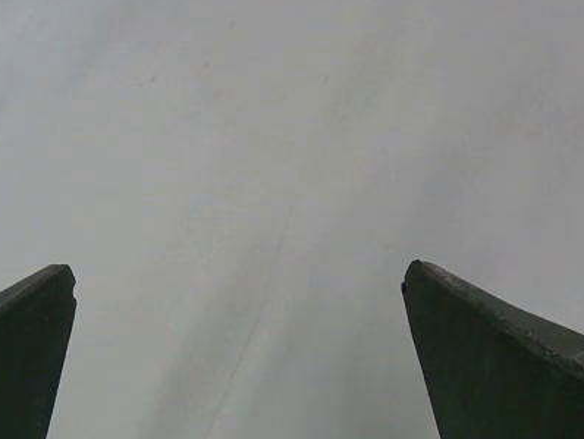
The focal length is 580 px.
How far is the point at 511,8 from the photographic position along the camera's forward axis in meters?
0.443

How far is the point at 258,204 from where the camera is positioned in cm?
38.9

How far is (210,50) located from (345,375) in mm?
296

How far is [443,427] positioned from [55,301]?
0.302 ft

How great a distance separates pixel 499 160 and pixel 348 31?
0.546ft

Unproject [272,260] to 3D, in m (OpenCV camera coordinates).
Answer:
(-0.013, 0.026, 0.365)

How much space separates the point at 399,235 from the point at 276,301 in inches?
3.37

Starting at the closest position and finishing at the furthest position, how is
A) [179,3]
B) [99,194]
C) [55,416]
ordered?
1. [55,416]
2. [99,194]
3. [179,3]

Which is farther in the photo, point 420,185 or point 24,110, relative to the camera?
point 24,110

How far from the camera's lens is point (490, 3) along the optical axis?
44.9 centimetres

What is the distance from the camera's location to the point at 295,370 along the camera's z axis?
1.071 ft

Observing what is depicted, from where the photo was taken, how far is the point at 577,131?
376mm

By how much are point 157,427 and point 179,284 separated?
0.293 ft

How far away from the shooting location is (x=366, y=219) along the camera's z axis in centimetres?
36.9

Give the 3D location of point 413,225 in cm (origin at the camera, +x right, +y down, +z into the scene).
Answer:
(7.4, 0.3, 36.1)

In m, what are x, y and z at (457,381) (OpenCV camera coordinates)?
(0.033, 0.032, 0.119)

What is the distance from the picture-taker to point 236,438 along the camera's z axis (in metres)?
0.312

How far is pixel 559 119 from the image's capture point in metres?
0.383

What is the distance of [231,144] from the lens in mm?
421

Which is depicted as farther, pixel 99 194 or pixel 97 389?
pixel 99 194

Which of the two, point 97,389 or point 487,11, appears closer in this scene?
point 97,389

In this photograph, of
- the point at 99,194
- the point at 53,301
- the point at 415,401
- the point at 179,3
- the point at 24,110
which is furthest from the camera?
the point at 179,3

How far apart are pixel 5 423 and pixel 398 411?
0.238 meters
